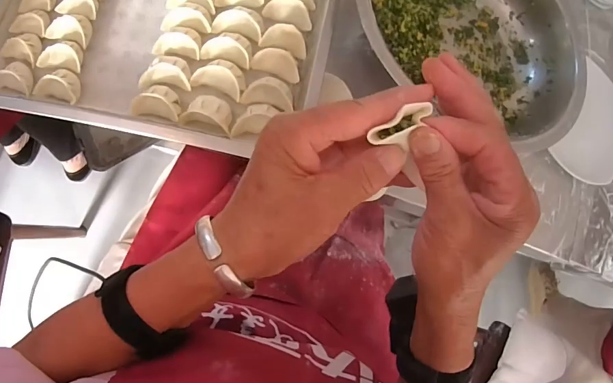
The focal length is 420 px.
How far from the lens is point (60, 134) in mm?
825

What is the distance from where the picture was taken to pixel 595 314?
0.90 metres

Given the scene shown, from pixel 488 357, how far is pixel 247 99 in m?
0.57

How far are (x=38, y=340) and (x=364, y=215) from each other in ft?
1.25

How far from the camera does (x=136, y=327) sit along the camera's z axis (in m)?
0.23

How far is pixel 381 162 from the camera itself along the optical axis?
0.23 m

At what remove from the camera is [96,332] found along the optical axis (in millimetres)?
221

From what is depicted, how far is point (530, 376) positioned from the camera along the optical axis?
583mm

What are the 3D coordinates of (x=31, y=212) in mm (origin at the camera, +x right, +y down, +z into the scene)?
(-713, 43, 925)

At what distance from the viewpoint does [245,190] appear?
0.21m

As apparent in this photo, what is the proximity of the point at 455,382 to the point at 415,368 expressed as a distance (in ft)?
0.10

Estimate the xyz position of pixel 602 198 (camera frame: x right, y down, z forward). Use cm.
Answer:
(43.3, 0.0, 49.9)

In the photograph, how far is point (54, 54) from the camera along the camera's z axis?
0.38 metres

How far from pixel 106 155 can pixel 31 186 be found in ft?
0.96

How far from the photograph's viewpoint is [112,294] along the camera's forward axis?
0.23 metres

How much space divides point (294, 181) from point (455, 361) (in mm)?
161

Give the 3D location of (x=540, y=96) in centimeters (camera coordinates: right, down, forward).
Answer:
(29.1, -12.1, 45.3)
